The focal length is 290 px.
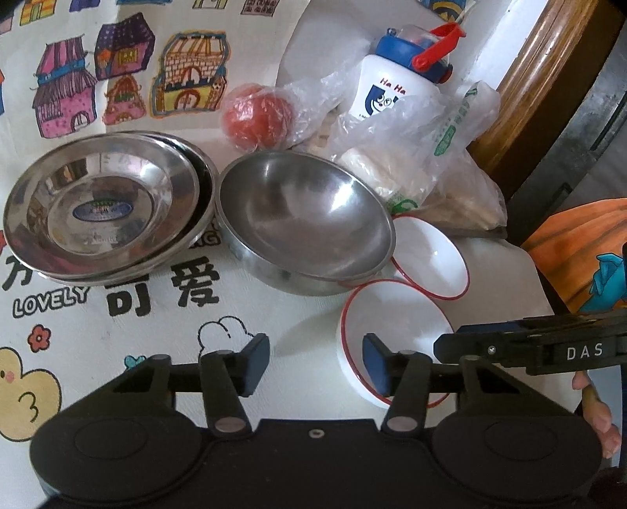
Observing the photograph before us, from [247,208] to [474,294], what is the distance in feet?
0.786

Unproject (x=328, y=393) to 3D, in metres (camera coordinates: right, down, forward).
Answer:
(0.007, 0.076, 0.167)

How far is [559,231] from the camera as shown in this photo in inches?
20.25

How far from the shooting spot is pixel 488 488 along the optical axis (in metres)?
0.035

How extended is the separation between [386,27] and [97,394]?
429 millimetres

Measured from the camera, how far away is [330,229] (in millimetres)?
202

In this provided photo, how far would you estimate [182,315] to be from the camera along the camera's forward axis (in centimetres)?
16.5

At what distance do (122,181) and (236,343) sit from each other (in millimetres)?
165

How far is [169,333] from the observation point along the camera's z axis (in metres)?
0.155

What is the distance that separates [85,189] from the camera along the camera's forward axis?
17.5 centimetres

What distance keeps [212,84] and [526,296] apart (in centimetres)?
46.1

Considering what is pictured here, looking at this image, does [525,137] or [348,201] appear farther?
[525,137]

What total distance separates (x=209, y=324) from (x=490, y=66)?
0.563 meters

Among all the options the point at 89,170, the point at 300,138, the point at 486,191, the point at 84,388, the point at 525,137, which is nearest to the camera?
the point at 84,388

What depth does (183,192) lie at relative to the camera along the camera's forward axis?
0.195 metres

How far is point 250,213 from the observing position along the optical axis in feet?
0.591

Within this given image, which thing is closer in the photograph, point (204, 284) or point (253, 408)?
point (253, 408)

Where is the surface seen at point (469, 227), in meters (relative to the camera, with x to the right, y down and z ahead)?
(0.187, -0.051, 0.321)

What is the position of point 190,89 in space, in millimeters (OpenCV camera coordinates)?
(-133, -189, 245)

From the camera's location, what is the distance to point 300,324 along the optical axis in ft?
0.628

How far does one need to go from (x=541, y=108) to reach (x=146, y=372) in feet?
1.873

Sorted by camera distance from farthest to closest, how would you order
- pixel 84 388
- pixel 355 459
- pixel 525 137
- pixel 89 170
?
pixel 525 137
pixel 89 170
pixel 84 388
pixel 355 459

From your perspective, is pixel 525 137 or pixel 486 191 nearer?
pixel 486 191
